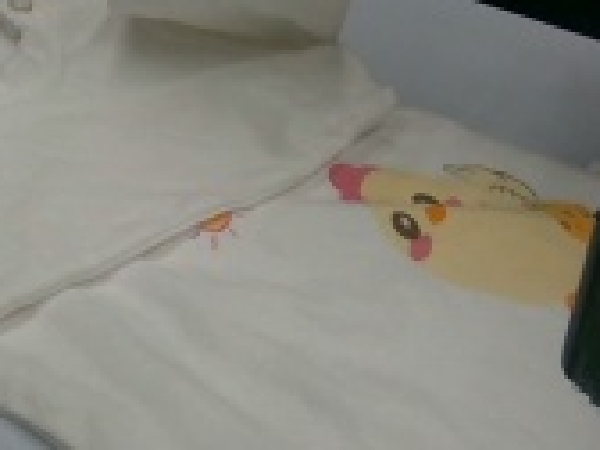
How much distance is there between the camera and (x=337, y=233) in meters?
0.305

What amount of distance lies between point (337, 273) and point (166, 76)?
0.468 feet

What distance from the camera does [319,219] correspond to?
30.9 cm

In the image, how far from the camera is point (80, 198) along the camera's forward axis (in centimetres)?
27.8

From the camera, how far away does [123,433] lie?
205 mm

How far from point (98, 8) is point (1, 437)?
10.19 inches

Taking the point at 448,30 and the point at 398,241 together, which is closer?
the point at 398,241

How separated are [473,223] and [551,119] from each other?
0.424ft

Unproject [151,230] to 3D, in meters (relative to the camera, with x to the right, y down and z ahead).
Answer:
(-0.053, 0.002, 0.274)

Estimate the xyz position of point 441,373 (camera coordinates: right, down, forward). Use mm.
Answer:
(43, 47, 260)

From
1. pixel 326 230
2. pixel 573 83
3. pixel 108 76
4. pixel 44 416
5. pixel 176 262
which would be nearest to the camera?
pixel 44 416

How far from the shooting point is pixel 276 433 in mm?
221

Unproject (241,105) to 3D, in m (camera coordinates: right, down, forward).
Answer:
(-0.028, -0.055, 0.361)

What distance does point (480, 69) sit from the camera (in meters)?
0.464

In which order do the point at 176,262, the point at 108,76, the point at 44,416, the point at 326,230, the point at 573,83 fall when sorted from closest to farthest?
the point at 44,416 → the point at 176,262 → the point at 326,230 → the point at 108,76 → the point at 573,83

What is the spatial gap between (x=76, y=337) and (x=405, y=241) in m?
0.139

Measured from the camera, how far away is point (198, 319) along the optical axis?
9.74 inches

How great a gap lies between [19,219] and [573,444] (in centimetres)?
19.0

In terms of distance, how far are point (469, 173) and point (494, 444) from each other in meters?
0.155

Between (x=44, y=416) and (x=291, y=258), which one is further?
(x=291, y=258)

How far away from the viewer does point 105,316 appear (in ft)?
0.778

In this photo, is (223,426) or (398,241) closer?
(223,426)

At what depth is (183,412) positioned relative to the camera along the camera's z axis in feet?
0.709
